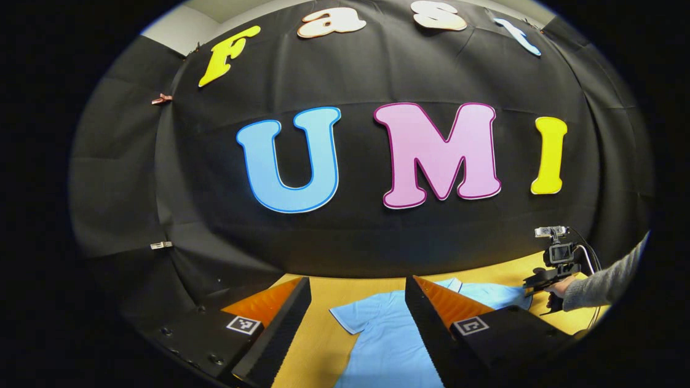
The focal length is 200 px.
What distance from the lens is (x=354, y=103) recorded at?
0.477 metres

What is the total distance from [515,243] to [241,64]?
124.7 centimetres

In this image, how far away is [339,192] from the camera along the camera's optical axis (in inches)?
20.90

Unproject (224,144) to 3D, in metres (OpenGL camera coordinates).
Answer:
(-0.408, 0.185, -0.549)

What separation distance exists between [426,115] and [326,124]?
267 mm

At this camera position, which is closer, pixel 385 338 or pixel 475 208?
pixel 385 338

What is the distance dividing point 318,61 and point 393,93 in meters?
0.263

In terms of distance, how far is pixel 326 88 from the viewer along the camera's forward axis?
480 mm

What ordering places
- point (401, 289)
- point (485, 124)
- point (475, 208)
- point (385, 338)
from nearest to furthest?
point (385, 338), point (485, 124), point (475, 208), point (401, 289)

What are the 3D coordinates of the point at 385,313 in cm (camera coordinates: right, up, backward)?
(10.6, -38.3, -45.0)

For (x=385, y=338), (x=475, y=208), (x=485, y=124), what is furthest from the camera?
(x=475, y=208)

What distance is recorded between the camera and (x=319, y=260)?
64.1 centimetres

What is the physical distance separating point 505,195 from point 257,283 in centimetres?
98.3

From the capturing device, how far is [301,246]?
0.618 metres

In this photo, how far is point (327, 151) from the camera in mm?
511

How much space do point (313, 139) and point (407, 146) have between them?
0.816 feet

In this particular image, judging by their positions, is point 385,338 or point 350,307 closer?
point 385,338

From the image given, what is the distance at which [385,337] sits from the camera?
0.339 metres

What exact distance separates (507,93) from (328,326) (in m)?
0.927

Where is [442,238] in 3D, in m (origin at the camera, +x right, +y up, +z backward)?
(0.291, -0.156, -0.525)

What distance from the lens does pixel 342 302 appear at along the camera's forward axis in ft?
1.738

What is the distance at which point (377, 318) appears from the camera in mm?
431
